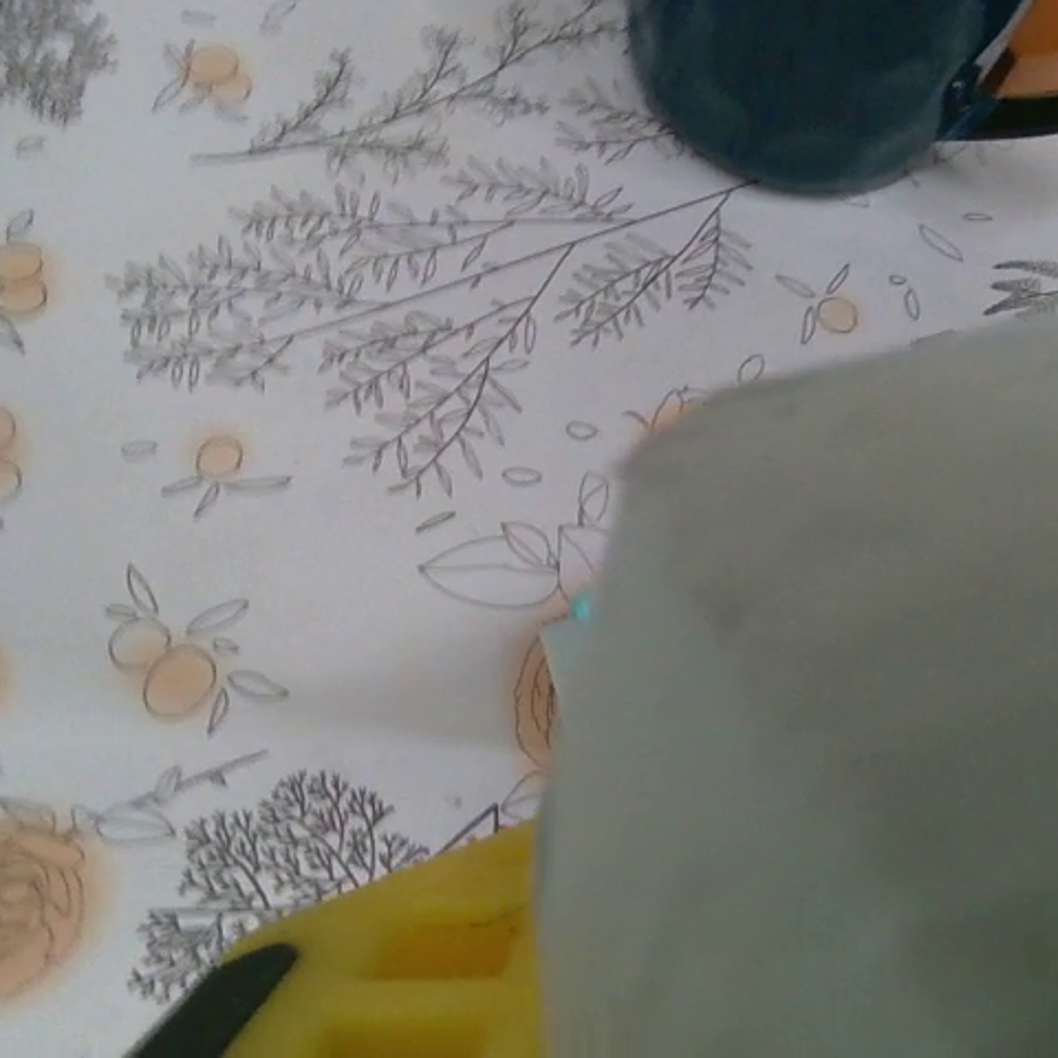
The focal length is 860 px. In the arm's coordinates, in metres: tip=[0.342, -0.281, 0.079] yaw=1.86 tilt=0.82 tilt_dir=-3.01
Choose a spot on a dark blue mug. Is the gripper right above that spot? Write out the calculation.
Dark blue mug: at (799, 93)
Going straight down, the gripper lands at: (605, 845)
Gap right in the image ≈ 0.035 m
Gap up in the image ≈ 0.141 m
Image right, in the arm's axes = (cos(yaw), sin(yaw)) = (cos(1.86), sin(1.86)) = (-0.285, 0.958)
Image up, in the arm's axes = (-sin(yaw), cos(yaw)) = (-0.958, -0.285)
Move = gap right * image right + gap up * image up = 0.035 * (-0.285, 0.958) + 0.141 * (-0.958, -0.285) = (-0.145, -0.007) m
Goal = tip + move = (0.342, -0.281) + (-0.145, -0.007) = (0.197, -0.288) m
Distance to move = sqrt((-0.145)^2 + (-0.007)^2) = 0.145 m
Lined up (within 0.02 m)? 0.145 >= 0.02, so no
